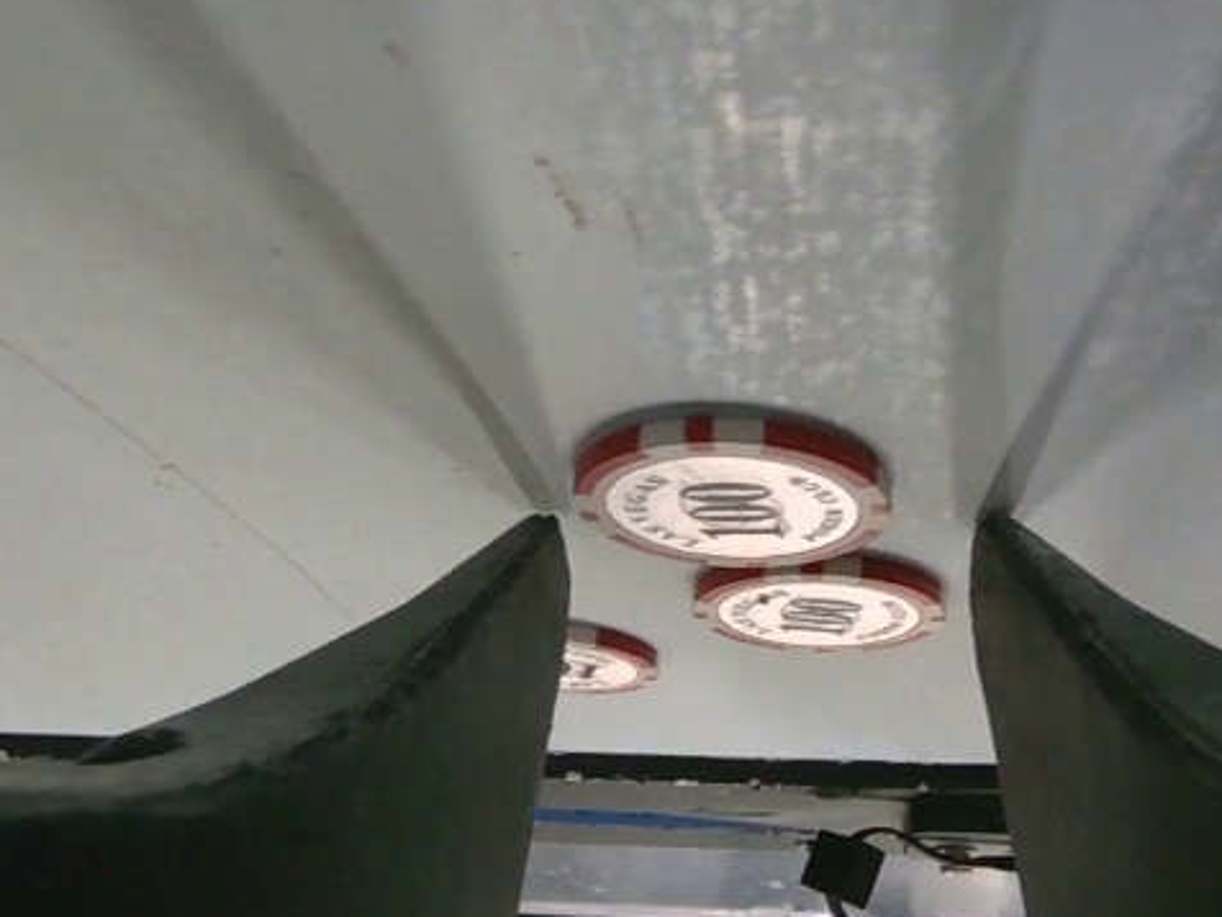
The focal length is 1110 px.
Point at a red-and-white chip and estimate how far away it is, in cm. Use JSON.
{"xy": [732, 491], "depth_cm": 13.2}
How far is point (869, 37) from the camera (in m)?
0.07
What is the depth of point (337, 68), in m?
0.08
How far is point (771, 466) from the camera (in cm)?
12.6
